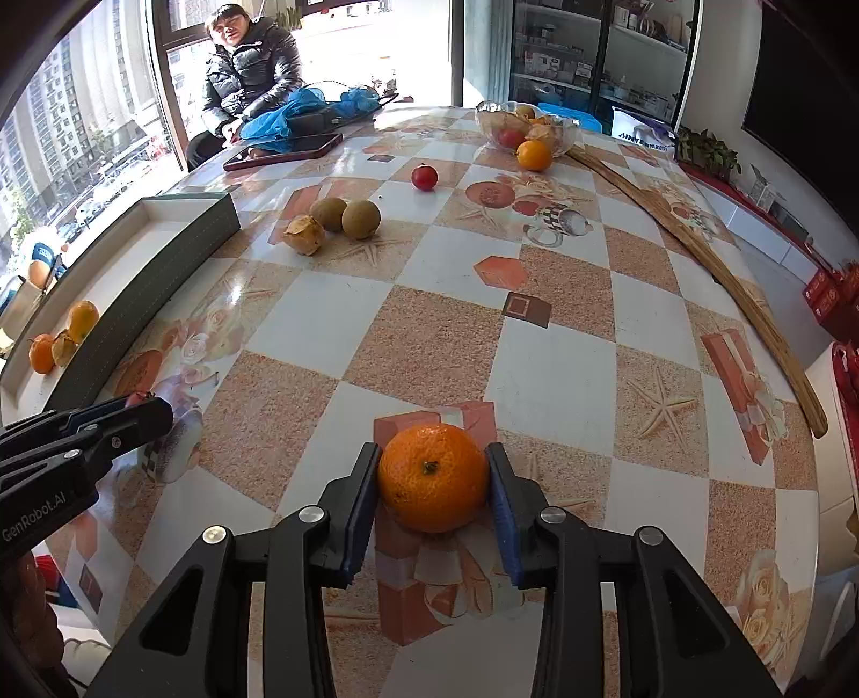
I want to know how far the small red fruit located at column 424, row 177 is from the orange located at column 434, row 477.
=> around 23.4cm
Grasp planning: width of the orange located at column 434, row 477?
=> around 3.4cm
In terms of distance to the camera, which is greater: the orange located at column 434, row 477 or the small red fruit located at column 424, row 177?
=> the small red fruit
